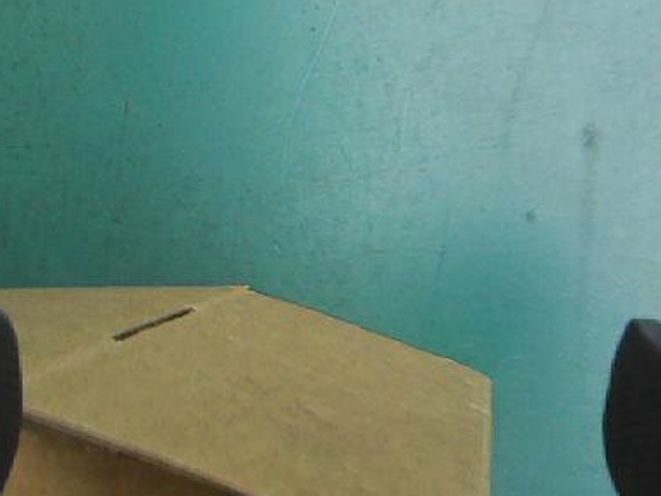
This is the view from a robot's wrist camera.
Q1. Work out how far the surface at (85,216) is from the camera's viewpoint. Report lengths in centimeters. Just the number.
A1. 36.6

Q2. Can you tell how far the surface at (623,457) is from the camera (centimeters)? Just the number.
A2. 12.2

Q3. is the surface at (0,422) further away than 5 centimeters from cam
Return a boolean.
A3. true

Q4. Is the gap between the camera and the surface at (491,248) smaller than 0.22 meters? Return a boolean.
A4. false

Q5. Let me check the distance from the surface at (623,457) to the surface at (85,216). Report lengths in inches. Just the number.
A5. 11.3

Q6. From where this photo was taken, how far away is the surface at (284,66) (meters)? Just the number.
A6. 0.349

